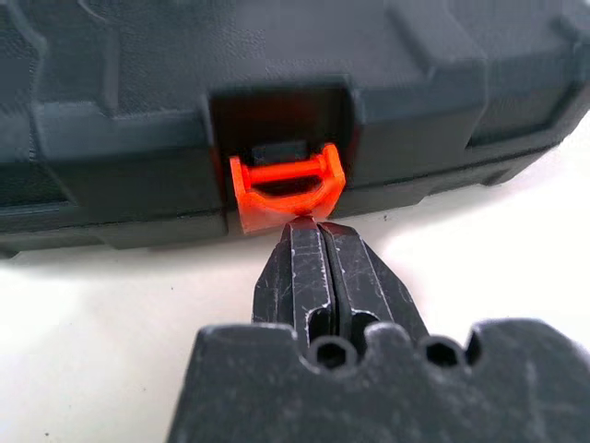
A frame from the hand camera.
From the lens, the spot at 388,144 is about 4 inches away.
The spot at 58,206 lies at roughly 4 inches from the camera.
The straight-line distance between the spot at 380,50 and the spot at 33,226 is 4 inches.
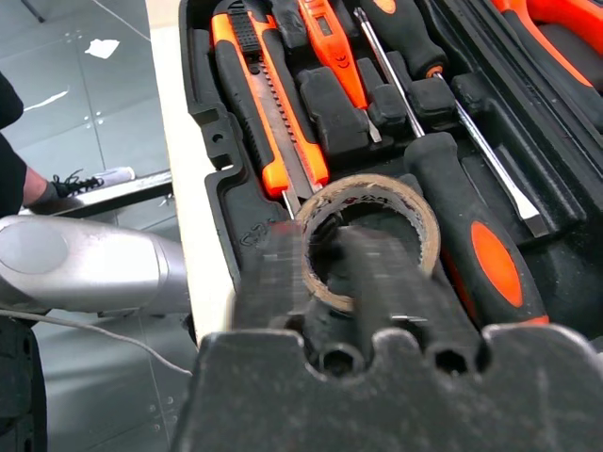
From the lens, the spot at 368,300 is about 3 inches away.
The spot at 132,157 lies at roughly 44 inches from the camera.
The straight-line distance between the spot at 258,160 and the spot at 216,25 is 4 inches.
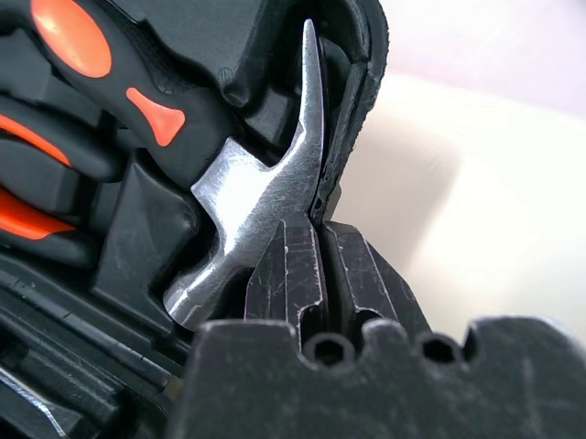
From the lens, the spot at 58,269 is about 5 inches away.
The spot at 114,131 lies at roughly 5 inches from the camera.
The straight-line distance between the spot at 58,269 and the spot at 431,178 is 6 inches.
